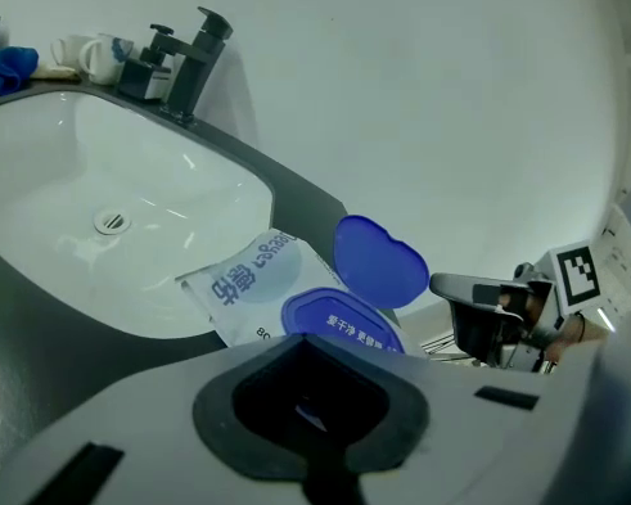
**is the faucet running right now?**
No, it's off

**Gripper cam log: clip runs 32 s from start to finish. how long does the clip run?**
The clip runs 32 s.

**what's the gap in depth from pixel <269, 237> to pixel <180, 190>
Reply in plain English.**
The gap is 111 mm.

**The pack at <251, 280> — depth? Reply in plain English.**
Roughly 116 mm from the viewpoint.

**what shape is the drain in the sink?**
The drain is round.

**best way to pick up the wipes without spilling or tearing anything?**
Close the lid, then grip the pack gently

